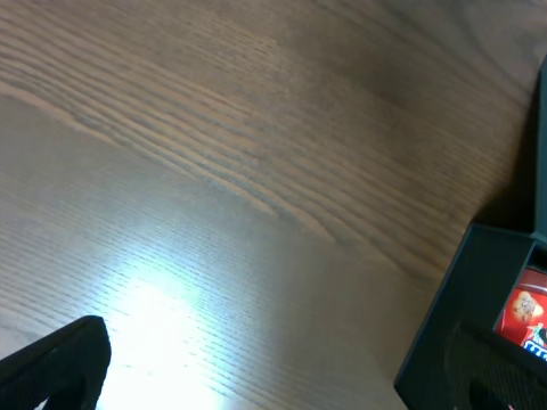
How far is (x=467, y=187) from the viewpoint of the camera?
14.12 inches

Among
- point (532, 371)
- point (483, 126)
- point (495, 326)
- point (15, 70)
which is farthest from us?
point (483, 126)

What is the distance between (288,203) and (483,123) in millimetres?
204

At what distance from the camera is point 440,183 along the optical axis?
1.170ft

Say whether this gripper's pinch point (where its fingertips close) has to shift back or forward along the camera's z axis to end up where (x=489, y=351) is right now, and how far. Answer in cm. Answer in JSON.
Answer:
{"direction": "back", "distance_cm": 1.9}

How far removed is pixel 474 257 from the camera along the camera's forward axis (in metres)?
0.339

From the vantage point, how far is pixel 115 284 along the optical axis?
344 millimetres

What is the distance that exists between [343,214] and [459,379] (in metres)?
0.267

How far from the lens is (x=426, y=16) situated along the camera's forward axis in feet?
1.126

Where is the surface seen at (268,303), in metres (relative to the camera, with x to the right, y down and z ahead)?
(-0.005, 0.095, 0.355)

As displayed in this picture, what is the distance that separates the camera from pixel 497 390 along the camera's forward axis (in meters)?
0.074

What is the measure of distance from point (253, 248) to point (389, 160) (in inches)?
6.06

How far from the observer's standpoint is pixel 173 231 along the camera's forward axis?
1.128 feet

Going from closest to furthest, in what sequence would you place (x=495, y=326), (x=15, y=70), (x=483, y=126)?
1. (x=495, y=326)
2. (x=15, y=70)
3. (x=483, y=126)

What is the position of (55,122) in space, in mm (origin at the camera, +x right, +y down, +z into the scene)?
(-195, -74, 329)

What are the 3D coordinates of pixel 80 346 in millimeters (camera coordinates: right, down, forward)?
(-44, 32, 83)

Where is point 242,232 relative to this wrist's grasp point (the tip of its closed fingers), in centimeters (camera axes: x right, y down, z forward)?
(-2.9, -0.8, 25.3)

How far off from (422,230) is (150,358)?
0.289 metres

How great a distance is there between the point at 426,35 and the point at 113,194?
326 mm

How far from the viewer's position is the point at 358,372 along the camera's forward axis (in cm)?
36.7

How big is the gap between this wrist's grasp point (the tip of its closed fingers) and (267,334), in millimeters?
278

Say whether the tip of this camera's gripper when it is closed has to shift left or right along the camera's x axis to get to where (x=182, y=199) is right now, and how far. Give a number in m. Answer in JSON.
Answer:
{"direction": "left", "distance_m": 0.083}

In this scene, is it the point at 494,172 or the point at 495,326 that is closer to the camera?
the point at 495,326

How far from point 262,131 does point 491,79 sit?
22.6 cm

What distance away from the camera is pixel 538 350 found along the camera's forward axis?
27.6cm

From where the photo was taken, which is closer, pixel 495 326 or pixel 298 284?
pixel 495 326
